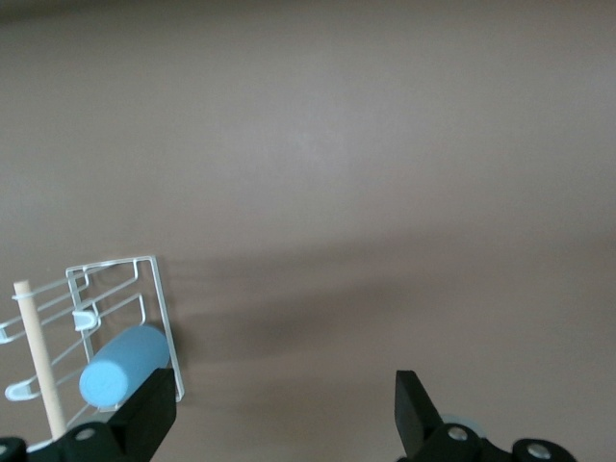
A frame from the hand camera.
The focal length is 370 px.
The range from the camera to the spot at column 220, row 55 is 0.509 m.
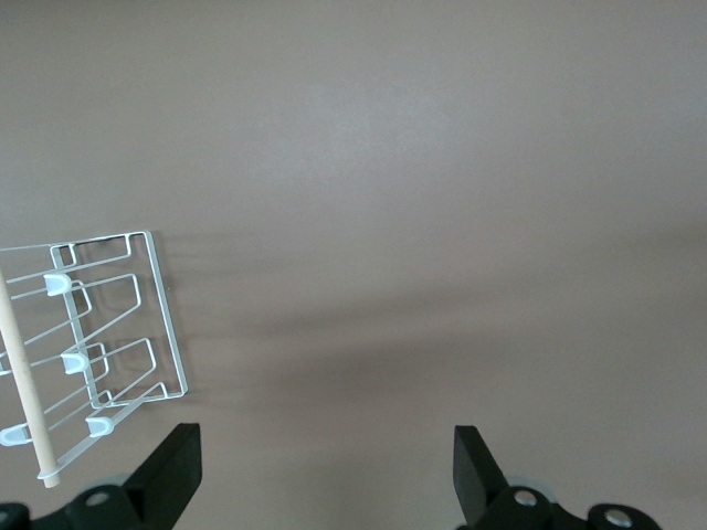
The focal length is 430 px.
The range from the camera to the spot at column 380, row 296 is 0.555 m.
